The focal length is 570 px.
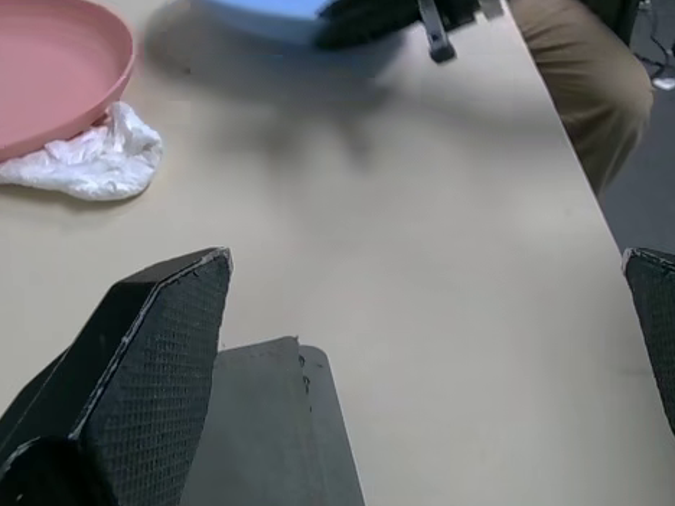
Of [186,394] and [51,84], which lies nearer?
[186,394]

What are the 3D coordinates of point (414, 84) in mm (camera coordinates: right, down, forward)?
(53, -118, 386)

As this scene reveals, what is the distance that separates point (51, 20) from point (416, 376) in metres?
0.365

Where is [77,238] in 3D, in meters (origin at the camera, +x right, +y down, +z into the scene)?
(-0.130, -0.008, 0.291)

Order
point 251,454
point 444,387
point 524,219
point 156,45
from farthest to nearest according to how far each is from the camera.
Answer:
point 156,45, point 524,219, point 444,387, point 251,454

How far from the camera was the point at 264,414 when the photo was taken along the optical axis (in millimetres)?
195

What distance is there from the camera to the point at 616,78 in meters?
0.852

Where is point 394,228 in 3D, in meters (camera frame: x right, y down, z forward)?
(0.030, -0.013, 0.297)

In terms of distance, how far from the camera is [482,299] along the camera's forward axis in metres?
0.267

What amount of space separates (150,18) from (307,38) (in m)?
0.148

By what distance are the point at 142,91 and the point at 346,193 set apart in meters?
0.164

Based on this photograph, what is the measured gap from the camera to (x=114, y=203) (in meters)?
0.308

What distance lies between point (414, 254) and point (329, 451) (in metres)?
0.120

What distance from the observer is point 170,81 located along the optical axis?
381mm

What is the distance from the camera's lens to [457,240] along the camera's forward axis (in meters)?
0.292

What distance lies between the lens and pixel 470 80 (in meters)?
0.393

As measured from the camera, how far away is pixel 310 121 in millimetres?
355

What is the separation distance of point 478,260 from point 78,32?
32.1 centimetres

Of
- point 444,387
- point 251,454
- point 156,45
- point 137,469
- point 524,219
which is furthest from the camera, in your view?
point 156,45

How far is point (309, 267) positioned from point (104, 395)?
21.7 cm

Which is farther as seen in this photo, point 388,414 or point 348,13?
point 348,13

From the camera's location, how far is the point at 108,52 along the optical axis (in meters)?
0.382

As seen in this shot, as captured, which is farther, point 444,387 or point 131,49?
point 131,49
